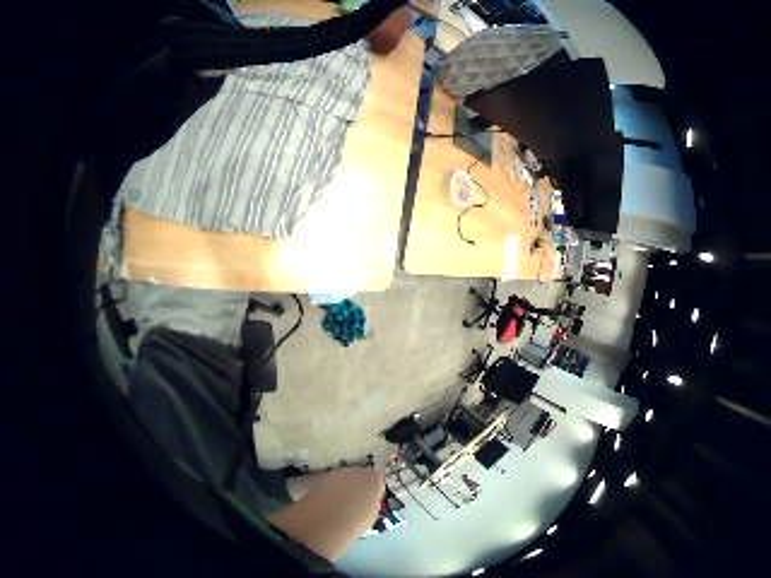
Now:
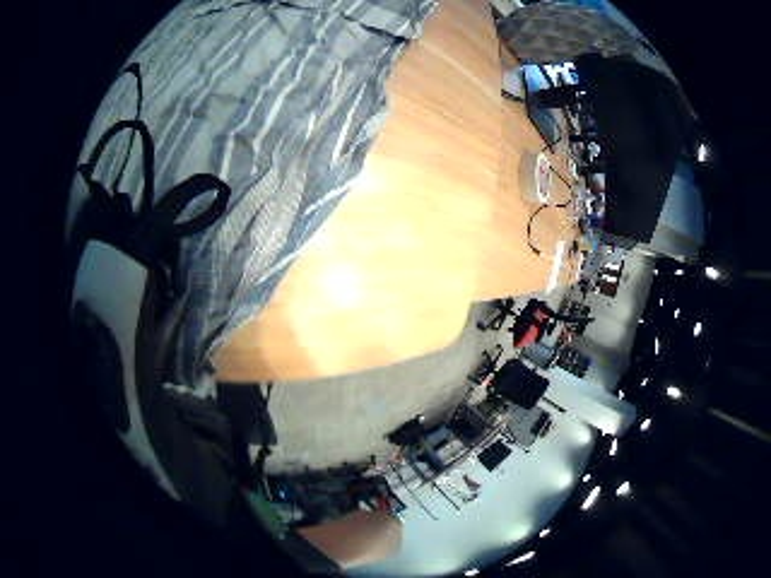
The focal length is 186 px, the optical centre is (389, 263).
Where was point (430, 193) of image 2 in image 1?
[358, 209]
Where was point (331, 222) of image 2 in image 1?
[317, 222]
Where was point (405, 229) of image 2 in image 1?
[347, 225]
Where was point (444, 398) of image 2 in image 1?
[438, 397]
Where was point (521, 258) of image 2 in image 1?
[456, 248]
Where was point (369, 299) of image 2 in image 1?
[333, 253]
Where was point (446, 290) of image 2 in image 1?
[372, 253]
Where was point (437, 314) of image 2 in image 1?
[368, 266]
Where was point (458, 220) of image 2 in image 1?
[376, 220]
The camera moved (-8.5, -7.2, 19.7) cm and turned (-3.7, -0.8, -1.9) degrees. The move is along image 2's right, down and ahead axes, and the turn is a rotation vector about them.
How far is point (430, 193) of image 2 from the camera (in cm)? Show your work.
In image 1: (358, 209)
Lens distortion: small
With the camera's turn undone = (358, 209) rotated by (3.7, 0.8, 1.9) degrees = (362, 195)
Parallax in x = 362 - 430 = -68 px
Pixels from centre = 362 - 389 = -27 px
Depth = (focal length * move right - pixels from centre * move ahead) / parallax = (186 * (-8.5) - (-27) * 19.7) / (-68) = (-1581 - (-531.9)) / (-68) = -1049.1 / (-68) = 15.4 cm
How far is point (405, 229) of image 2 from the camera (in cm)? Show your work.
In image 1: (347, 225)
Lens distortion: small
With the camera's turn undone = (347, 225) rotated by (3.7, 0.8, 1.9) degrees = (351, 211)
Parallax in x = 351 - 405 = -54 px
Pixels from centre = 351 - 389 = -38 px
Depth = (focal length * move right - pixels from centre * move ahead) / parallax = (186 * (-8.5) - (-38) * 19.7) / (-54) = (-1581 - (-748.6)) / (-54) = -832.4 / (-54) = 15.4 cm
